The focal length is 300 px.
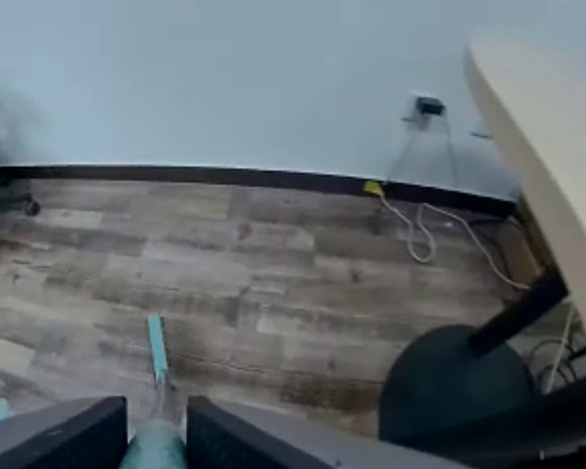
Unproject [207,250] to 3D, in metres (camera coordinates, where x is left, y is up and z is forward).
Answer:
(0.276, -0.054, 0.995)

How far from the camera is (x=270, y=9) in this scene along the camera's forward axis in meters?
0.744

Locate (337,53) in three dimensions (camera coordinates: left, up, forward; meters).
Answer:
(-0.155, 0.503, 0.856)

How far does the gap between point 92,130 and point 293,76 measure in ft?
2.494

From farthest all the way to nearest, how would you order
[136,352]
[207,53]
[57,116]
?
[57,116], [207,53], [136,352]

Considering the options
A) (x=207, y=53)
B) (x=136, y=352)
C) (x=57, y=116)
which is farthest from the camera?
(x=57, y=116)

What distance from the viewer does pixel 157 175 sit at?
1155mm

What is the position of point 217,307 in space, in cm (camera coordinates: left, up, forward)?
(21.0, -21.6, 87.2)

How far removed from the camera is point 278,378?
0.779m

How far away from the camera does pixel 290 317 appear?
0.895m

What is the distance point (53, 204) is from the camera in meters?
1.021

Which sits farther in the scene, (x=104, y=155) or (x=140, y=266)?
(x=104, y=155)

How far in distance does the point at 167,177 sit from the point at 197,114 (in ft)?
1.057

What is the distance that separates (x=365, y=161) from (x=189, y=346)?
0.864 m

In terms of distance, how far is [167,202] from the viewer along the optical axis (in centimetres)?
110.9

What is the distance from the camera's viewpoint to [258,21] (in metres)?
0.766

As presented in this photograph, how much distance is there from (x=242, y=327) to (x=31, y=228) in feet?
3.099

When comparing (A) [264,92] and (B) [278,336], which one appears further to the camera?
(A) [264,92]

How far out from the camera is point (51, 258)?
856mm

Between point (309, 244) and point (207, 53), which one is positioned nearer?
point (207, 53)

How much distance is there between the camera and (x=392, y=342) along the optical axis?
90.5cm

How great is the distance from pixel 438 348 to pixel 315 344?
0.373 meters

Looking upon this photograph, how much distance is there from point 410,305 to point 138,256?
0.889 meters
